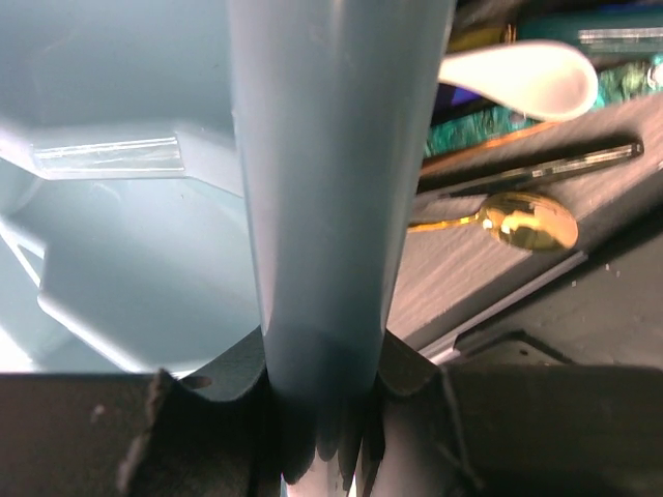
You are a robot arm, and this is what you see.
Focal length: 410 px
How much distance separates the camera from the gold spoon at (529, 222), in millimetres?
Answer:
It's 191mm away.
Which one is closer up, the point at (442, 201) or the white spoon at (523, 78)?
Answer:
The white spoon at (523, 78) is the nearer one.
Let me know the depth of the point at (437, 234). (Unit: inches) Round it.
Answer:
Close to 10in.
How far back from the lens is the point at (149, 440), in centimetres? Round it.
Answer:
About 3cm from the camera.
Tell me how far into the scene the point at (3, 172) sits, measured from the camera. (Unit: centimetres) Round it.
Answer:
Depth: 26cm.
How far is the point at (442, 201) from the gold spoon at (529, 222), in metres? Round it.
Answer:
Roughly 0.05m in a straight line.
